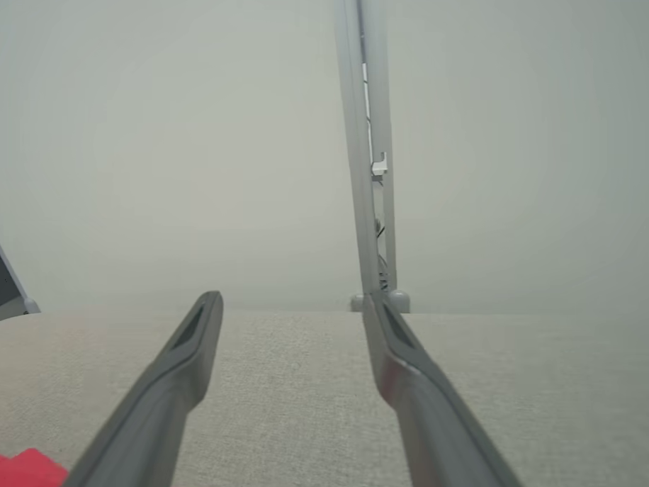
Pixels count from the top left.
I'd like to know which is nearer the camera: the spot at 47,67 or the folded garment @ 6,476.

folded garment @ 6,476

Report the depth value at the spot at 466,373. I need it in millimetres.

287

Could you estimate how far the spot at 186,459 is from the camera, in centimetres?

22

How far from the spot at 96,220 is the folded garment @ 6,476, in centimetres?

71

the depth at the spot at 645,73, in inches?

20

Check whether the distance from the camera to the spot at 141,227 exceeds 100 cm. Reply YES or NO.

NO.

